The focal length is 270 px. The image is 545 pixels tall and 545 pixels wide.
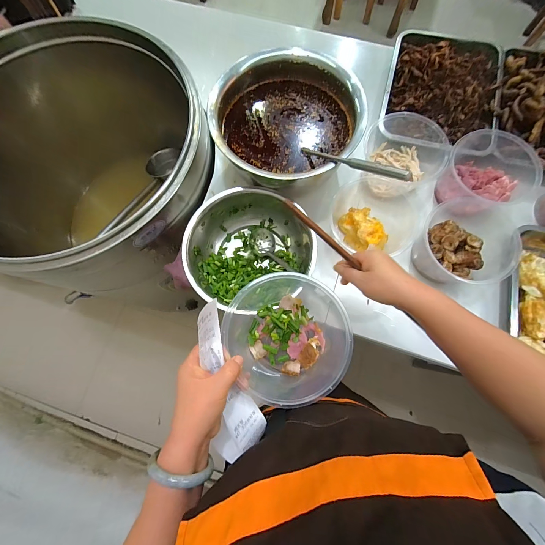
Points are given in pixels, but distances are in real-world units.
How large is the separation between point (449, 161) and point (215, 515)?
0.676 metres

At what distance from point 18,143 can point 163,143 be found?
17.37 inches

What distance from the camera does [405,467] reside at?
219 mm

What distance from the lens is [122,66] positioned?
839 mm

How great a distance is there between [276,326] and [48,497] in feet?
3.136

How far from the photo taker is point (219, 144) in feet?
1.670

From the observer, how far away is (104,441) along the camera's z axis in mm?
1188

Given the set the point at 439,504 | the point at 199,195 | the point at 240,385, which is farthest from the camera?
the point at 199,195

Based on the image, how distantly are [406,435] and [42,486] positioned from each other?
114.3 cm

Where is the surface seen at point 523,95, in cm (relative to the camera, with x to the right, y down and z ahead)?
(56.6, -40.0, 60.0)

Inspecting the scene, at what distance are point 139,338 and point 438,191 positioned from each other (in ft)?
4.677

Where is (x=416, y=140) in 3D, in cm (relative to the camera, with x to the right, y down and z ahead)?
(32.2, -29.6, 59.6)

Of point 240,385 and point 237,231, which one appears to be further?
point 237,231

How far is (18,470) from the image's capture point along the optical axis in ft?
2.843

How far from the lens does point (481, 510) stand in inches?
7.52

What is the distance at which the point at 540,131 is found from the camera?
23.13 inches

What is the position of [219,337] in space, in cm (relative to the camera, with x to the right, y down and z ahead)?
(-6.8, 8.5, 34.5)

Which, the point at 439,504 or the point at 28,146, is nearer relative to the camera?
the point at 439,504

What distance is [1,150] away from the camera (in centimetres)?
73.3

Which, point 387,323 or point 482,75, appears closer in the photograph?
point 387,323

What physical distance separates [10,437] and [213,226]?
1203 mm

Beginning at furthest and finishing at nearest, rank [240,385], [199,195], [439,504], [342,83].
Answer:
[199,195] > [342,83] > [240,385] > [439,504]

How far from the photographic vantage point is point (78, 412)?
4.133ft
